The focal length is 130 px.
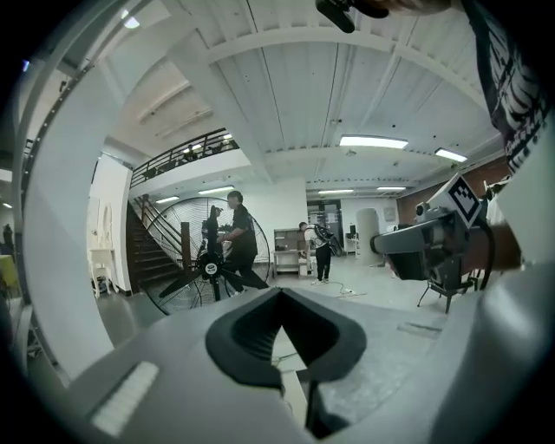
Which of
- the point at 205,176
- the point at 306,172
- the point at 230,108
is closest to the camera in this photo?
the point at 230,108

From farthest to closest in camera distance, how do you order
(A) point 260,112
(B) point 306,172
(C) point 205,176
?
(B) point 306,172
(C) point 205,176
(A) point 260,112

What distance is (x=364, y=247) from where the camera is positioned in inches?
6.45

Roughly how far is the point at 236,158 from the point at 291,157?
47.60 inches

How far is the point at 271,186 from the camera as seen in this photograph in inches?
146.16

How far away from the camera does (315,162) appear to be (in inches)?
117.24

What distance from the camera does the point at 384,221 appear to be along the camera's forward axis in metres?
4.22

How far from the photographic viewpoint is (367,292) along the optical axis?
6.528ft

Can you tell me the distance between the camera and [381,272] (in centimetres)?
272.1

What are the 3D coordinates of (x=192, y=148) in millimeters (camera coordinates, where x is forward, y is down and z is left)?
(3084, -2157, 2467)

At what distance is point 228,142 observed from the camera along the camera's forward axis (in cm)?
292.4

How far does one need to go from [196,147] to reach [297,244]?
396.1 cm

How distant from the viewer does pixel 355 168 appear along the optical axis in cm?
323.7

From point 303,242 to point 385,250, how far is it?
3399 mm

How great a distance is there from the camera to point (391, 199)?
13.759 ft

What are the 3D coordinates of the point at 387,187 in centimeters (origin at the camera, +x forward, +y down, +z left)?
(370.7, -124.0, -376.7)

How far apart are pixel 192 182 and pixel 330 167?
3784mm

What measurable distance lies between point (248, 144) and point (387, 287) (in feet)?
11.90

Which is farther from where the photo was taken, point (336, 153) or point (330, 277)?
point (330, 277)

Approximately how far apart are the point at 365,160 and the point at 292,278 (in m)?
3.51

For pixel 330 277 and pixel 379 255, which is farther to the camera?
pixel 330 277

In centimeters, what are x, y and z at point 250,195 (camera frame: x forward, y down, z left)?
(377.1, -82.3, 83.9)

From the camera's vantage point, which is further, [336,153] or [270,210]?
[270,210]
